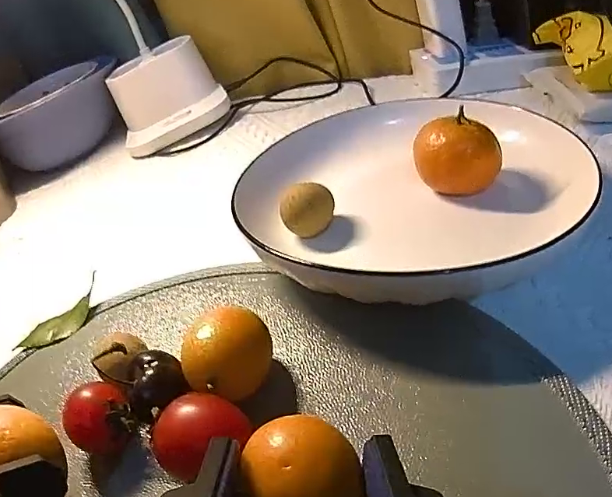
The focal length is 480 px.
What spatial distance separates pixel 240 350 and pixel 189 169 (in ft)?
0.755

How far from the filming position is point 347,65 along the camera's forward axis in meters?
0.440

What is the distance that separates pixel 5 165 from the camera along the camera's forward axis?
429 mm

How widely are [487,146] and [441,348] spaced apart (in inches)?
4.08

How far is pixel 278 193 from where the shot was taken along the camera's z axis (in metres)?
0.256

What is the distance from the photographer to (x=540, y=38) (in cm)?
32.1

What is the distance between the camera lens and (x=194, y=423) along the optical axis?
0.135 meters

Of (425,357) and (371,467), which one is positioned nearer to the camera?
(371,467)

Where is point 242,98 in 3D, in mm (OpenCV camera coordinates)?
(-63, -153, 467)

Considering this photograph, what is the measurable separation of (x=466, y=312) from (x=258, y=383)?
0.084 m

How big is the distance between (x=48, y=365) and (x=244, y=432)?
0.135 metres

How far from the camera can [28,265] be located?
304 millimetres

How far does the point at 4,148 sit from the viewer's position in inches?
15.67

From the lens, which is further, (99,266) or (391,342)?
(99,266)

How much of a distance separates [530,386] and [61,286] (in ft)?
0.856

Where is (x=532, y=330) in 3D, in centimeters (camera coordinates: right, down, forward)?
(8.6, 2.8, 16.4)

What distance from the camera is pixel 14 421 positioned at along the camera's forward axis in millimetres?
126

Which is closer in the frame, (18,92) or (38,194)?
(38,194)

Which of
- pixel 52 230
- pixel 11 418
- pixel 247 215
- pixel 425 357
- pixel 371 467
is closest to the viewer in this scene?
pixel 371 467

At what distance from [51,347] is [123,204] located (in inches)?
5.55

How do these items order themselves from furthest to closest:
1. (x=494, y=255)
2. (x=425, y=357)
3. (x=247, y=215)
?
(x=247, y=215) → (x=494, y=255) → (x=425, y=357)

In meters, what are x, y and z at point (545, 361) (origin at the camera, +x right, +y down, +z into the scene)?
(0.085, 0.037, 0.151)

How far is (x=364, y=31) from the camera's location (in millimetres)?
407
